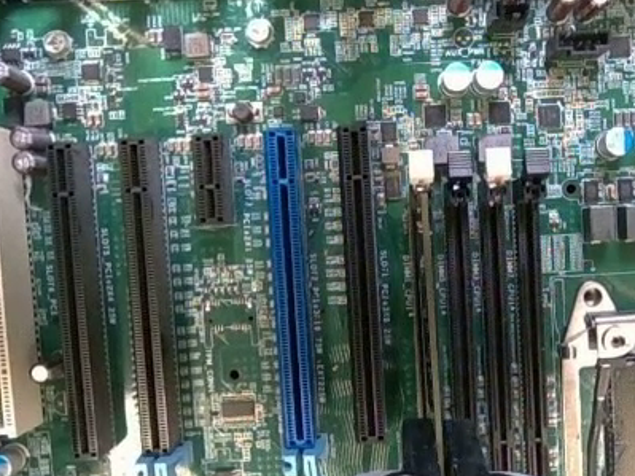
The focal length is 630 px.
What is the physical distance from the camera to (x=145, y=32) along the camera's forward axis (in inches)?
7.54

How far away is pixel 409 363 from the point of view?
7.24 inches

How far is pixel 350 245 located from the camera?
0.598 ft

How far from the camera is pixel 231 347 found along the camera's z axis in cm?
18.9

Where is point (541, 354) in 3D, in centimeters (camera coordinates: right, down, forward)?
(6.6, 3.4, 17.7)

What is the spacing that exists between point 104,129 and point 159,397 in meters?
0.080

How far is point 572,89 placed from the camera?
0.179 metres

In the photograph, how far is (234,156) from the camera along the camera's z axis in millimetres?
189

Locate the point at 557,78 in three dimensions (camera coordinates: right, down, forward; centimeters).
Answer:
(7.1, -4.7, 18.0)

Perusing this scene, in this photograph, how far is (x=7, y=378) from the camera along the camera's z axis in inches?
7.11

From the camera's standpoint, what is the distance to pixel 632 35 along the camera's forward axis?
17.8 cm

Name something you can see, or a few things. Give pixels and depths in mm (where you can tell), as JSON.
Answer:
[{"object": "ram", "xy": [435, 381]}, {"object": "motherboard", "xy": [247, 279], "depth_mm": 189}]

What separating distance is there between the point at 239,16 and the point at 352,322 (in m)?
0.095

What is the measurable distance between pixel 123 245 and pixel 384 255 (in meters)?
0.077

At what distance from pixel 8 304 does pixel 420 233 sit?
117 mm
